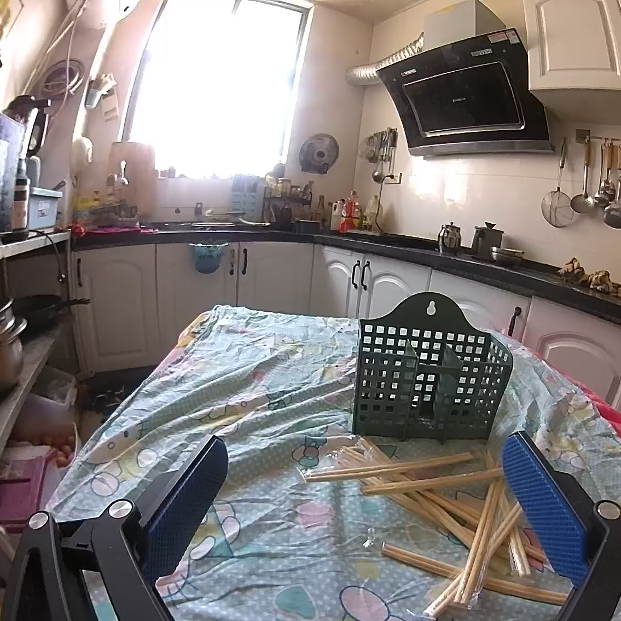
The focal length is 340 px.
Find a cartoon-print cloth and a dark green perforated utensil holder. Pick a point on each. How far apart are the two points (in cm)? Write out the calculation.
Cartoon-print cloth: at (277, 591), depth ≈ 18.5 cm
Dark green perforated utensil holder: at (432, 376), depth ≈ 37.4 cm
Difference in the image plane ≈ 19.5 cm
Depth difference = 37.4 - 18.5 = 18.9 cm
Distance = √(difference in the image plane² + depth difference²) = √(19.5² + 18.9²) = 27.2 cm
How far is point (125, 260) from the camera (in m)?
1.19
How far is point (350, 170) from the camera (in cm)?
222.0
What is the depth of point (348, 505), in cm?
28.0
